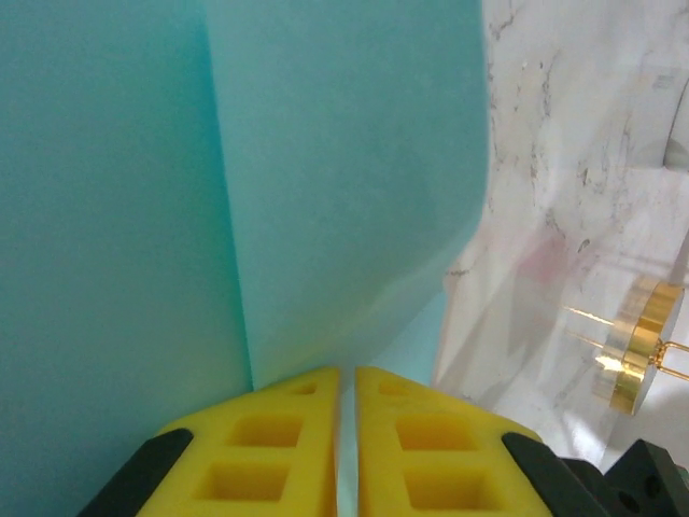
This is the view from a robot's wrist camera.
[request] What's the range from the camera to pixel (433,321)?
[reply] 11.6 centimetres
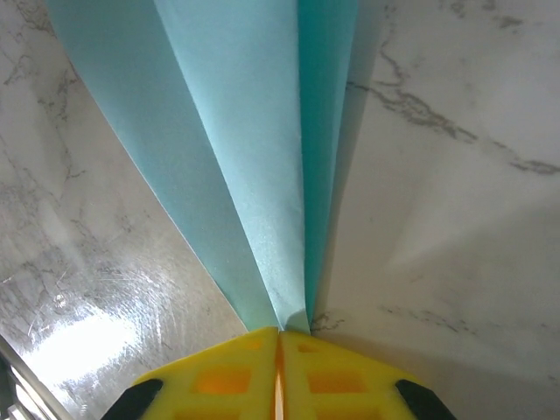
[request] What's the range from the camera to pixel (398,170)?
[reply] 6.5 centimetres
